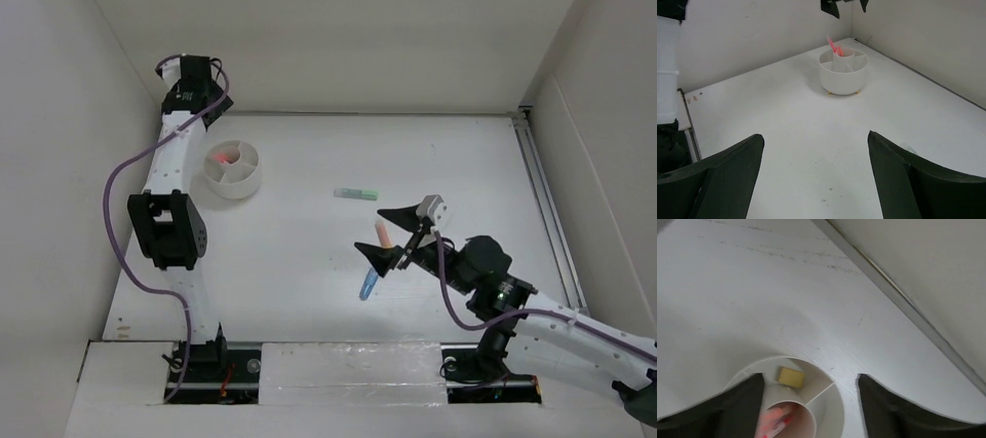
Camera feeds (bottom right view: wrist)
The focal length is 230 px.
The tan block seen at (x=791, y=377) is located 0.160 m from the end effector's fingertips.
